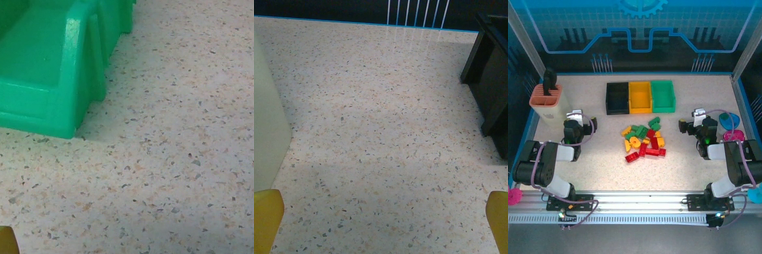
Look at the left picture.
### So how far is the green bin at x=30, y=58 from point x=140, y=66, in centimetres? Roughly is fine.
9 cm

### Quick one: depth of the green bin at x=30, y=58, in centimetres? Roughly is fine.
27 cm

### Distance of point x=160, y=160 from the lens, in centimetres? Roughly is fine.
20 cm

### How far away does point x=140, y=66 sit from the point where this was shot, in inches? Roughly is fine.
10 in

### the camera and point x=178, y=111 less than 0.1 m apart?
no

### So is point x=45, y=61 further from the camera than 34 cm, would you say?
no

